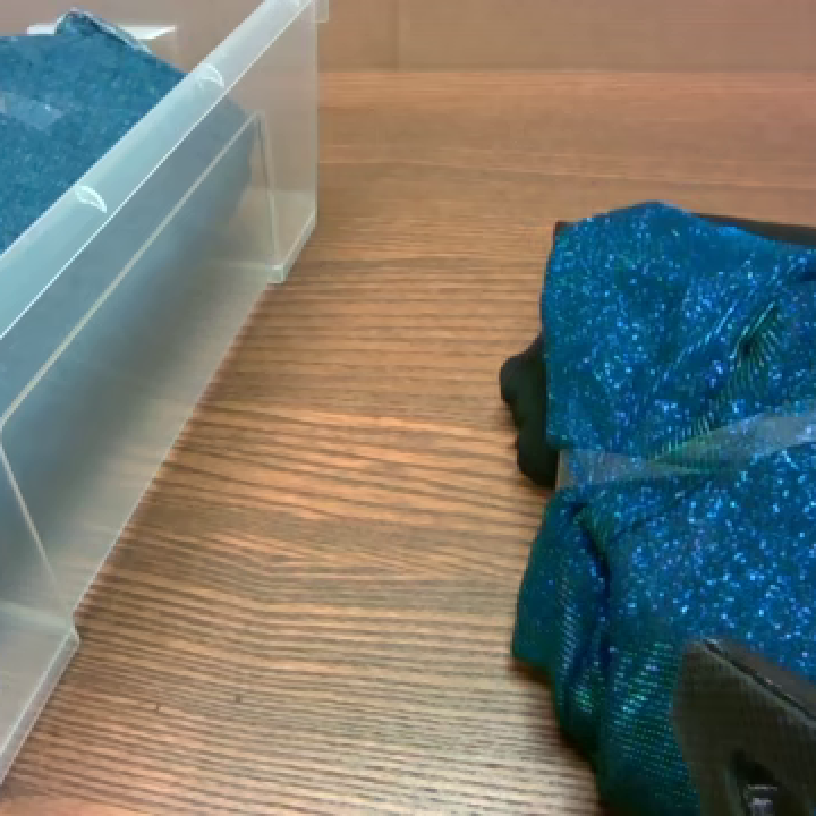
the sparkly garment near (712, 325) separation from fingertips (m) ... 0.17
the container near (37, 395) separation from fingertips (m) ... 0.13
